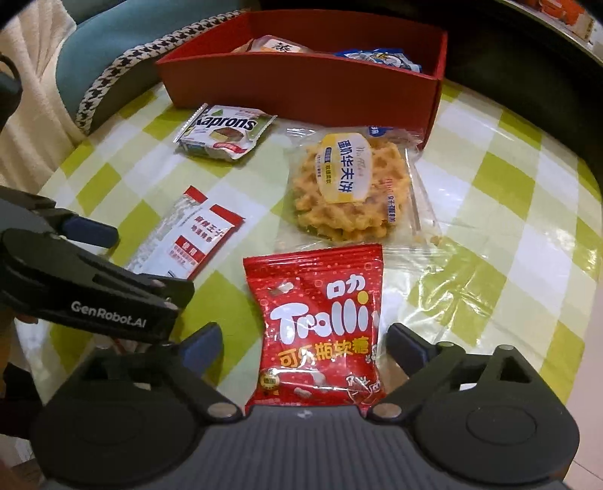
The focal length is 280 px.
If I'm looking through this camera, how far away is pixel <378, 359>? 13.0 cm.
which is nearer, pixel <476, 233> or pixel <111, 242> Pixel <476, 233>.
Of pixel <337, 94> and pixel <352, 313>, which one is farther from the camera? Pixel <337, 94>.
How far is pixel <72, 338> from me, looking through this camera? 16.1 cm.
How far away does pixel <258, 400> sit from the point where this was shot? 11.9 cm.
